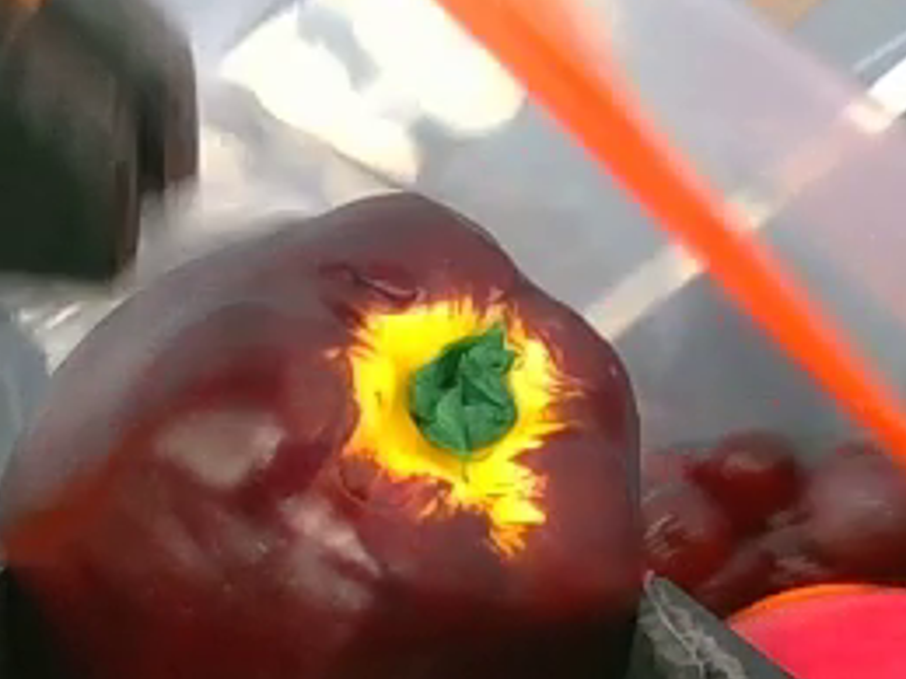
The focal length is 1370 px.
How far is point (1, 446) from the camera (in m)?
0.431
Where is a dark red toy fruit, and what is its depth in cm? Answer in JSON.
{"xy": [327, 533], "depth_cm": 11.7}
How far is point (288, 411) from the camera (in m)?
0.119
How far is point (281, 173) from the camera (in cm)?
43.2
